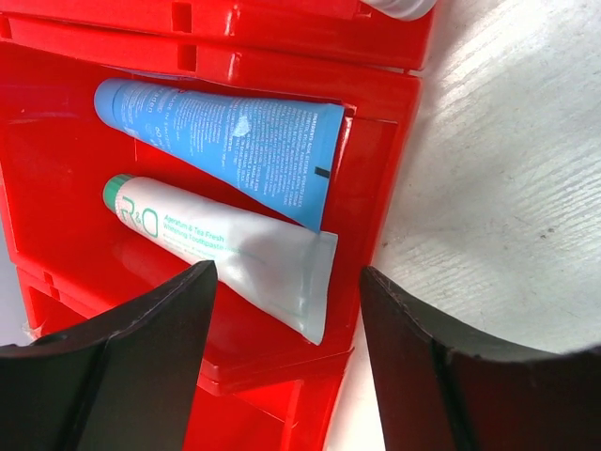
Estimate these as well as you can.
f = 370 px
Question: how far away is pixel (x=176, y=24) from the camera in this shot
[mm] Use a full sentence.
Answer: The depth of pixel (x=176, y=24) is 99 mm.

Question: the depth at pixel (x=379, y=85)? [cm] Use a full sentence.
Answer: Pixel (x=379, y=85) has a depth from the camera of 11.5 cm.

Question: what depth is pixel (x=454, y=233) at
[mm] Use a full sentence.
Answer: The camera sees pixel (x=454, y=233) at a depth of 162 mm.

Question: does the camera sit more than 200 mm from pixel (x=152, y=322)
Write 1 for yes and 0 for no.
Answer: 0

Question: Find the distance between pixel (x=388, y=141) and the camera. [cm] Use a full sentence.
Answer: Pixel (x=388, y=141) is at a depth of 12.8 cm.

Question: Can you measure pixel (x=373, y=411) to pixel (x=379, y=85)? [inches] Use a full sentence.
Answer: As the crow flies, pixel (x=373, y=411) to pixel (x=379, y=85) is 7.3 in.

